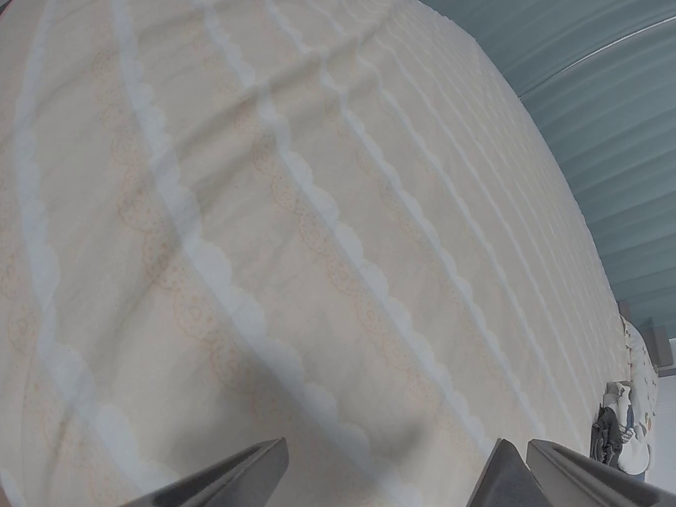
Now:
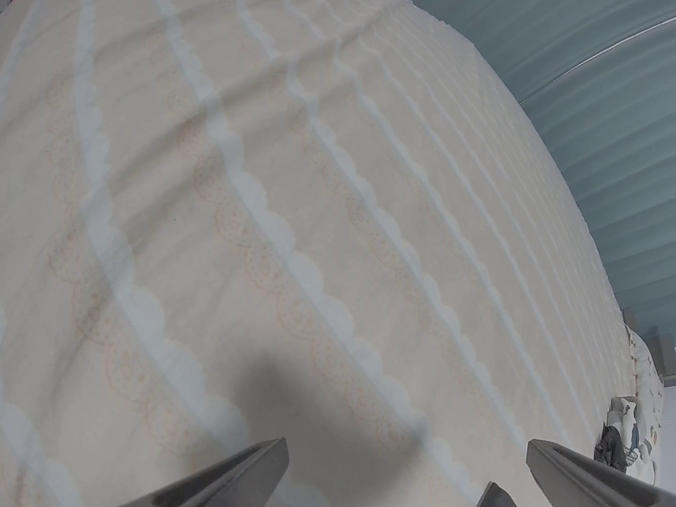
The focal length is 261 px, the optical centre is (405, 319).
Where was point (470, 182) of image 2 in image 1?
[477, 172]
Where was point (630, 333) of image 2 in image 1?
[625, 323]
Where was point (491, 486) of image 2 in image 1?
[501, 442]
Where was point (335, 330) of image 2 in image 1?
[374, 290]
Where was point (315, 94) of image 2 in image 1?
[345, 87]
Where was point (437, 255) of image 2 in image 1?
[452, 234]
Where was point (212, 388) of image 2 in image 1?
[273, 332]
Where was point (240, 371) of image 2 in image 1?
[297, 318]
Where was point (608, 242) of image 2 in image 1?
[604, 235]
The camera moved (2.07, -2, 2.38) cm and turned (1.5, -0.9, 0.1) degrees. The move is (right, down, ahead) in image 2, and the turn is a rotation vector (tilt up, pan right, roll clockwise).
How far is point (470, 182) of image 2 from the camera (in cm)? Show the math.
Same point in image 1: (477, 172)
Lens distortion: too large to triangulate
Estimated depth ≈ 28.2 cm
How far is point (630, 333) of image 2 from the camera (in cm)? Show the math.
Same point in image 1: (625, 323)
Lens distortion: too large to triangulate
Estimated depth ≈ 103.0 cm
